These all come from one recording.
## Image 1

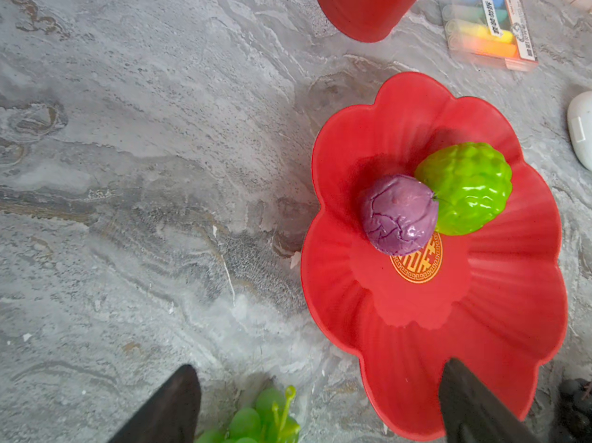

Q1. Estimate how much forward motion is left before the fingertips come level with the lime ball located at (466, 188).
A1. Roughly 15.4 cm.

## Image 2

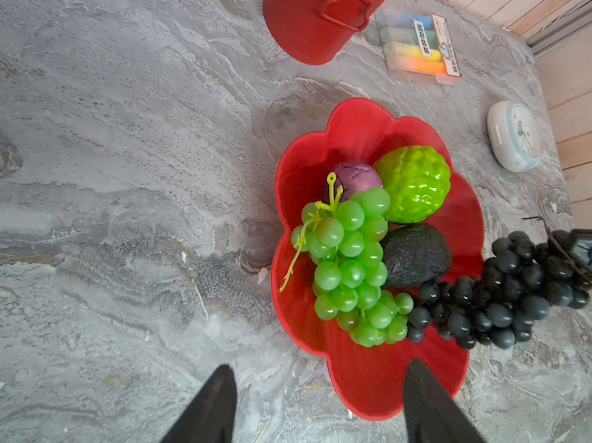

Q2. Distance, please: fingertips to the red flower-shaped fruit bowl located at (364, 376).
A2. About 18.8 cm straight-line.

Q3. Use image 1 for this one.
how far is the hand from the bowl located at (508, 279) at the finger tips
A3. Something like 26.7 cm.

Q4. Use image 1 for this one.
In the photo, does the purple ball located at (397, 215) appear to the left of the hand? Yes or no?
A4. No.

